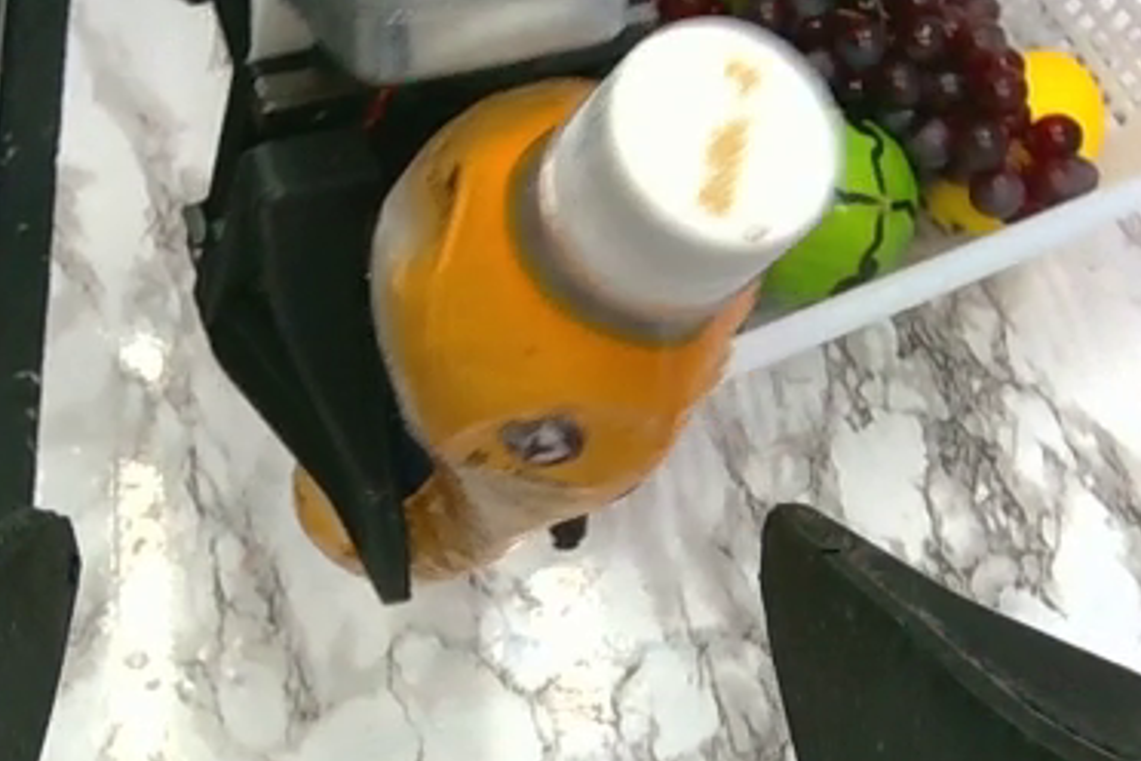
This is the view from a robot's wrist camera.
If both were moved onto an empty tray, which would take up less of its surface, the orange bottle at pixel (572, 247) or the white cap at pixel (694, 164)?
1) the white cap
2) the orange bottle
1)
If the ratio of the length of the orange bottle at pixel (572, 247) to the length of the white cap at pixel (694, 164) were reported as greater than 1, would that be an error?
1) yes
2) no
2)
